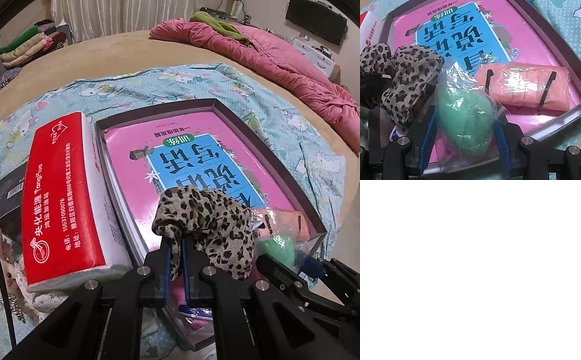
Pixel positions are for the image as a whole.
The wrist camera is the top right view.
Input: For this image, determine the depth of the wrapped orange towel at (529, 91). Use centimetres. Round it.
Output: 13 centimetres.
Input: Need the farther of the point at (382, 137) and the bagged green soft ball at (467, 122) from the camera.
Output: That's the point at (382, 137).
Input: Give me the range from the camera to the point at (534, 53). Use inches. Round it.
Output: Roughly 7 inches from the viewpoint.
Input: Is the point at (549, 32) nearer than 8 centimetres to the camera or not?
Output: no
